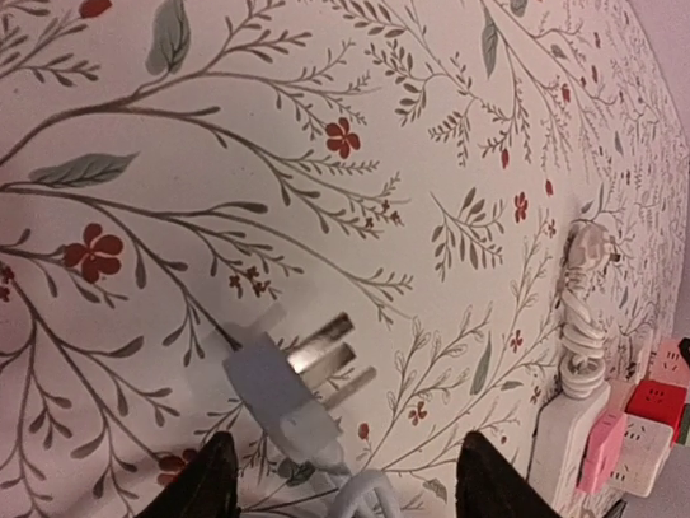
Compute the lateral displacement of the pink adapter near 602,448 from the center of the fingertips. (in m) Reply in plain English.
The off-center distance of the pink adapter near 602,448 from the gripper centerline is 0.194 metres right.
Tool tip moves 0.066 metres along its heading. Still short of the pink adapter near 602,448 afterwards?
Yes
